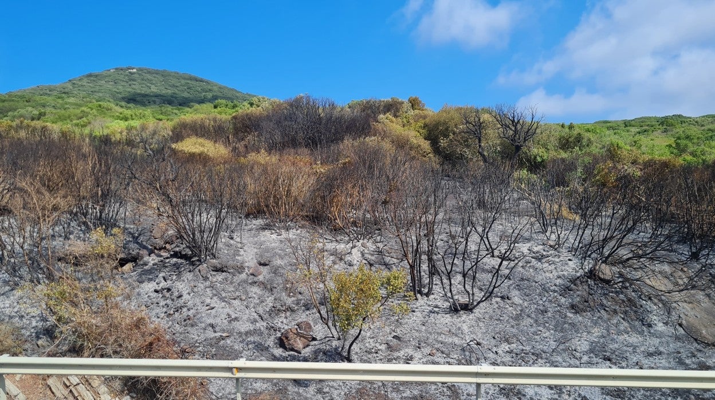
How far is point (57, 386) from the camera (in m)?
4.875
